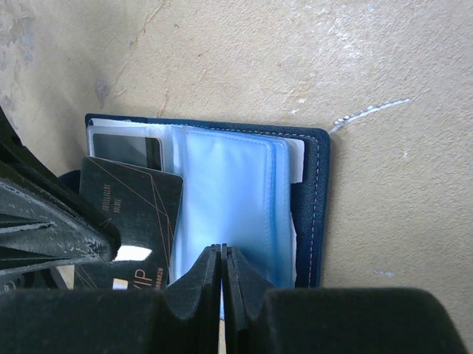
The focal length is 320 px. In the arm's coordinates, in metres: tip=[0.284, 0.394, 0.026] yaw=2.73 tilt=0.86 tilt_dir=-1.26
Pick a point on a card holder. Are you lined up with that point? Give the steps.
Card holder: at (309, 192)
Where the gripper would land if lowered vertically: (240, 250)
Offset right in the picture: about 0.037 m
Offset up in the picture: about 0.033 m
Picture right, in the arm's axes = (cos(yaw), sin(yaw)) = (cos(2.73), sin(2.73)) = (-0.916, 0.400)
Picture up, in the arm's axes = (-sin(yaw), cos(yaw)) = (-0.400, -0.916)
Move = offset right * picture right + offset up * picture up = 0.037 * (-0.916, 0.400) + 0.033 * (-0.400, -0.916) = (-0.047, -0.015) m
Target = tip + move = (0.284, 0.394) + (-0.047, -0.015) = (0.237, 0.379) m
Length of the move = sqrt((-0.047)^2 + (-0.015)^2) = 0.049 m
Lined up (within 0.02 m)? 0.049 >= 0.02, so no
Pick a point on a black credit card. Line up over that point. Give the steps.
Black credit card: at (132, 192)
Where the gripper would land if lowered vertically: (240, 250)
Offset right in the picture: about -0.057 m
Offset up in the picture: about 0.026 m
Picture right, in the arm's axes = (cos(yaw), sin(yaw)) = (cos(2.73), sin(2.73)) = (-0.916, 0.400)
Picture up, in the arm's axes = (-sin(yaw), cos(yaw)) = (-0.400, -0.916)
Move = offset right * picture right + offset up * picture up = -0.057 * (-0.916, 0.400) + 0.026 * (-0.400, -0.916) = (0.042, -0.047) m
Target = tip + move = (0.284, 0.394) + (0.042, -0.047) = (0.326, 0.347) m
Length of the move = sqrt(0.042^2 + (-0.047)^2) = 0.063 m
Lined up before the move (within 0.02 m)? 0.063 >= 0.02, so no
